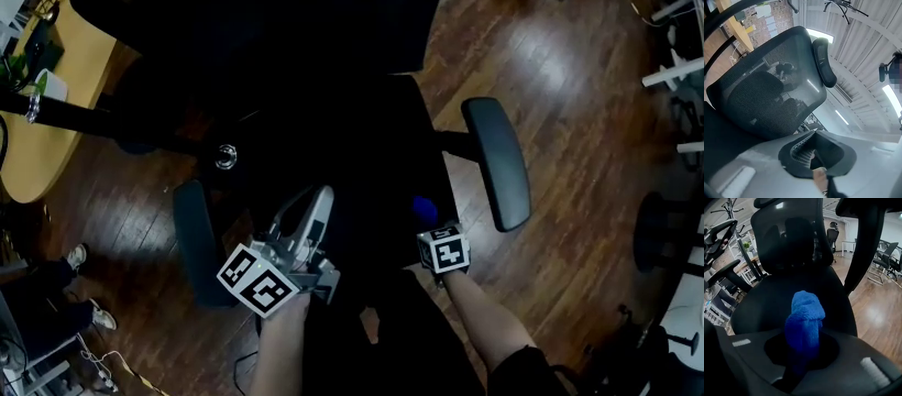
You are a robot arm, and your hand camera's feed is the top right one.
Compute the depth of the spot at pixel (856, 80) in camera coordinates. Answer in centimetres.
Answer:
163.9 centimetres
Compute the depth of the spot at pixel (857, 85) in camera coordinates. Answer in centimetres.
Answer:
161.1 centimetres
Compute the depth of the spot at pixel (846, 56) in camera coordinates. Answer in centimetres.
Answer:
151.8 centimetres
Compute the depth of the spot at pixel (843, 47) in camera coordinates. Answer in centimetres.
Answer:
137.9 centimetres
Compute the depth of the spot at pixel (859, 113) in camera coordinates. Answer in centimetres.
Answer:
232.6 centimetres
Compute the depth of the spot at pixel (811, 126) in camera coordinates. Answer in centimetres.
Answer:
180.7 centimetres
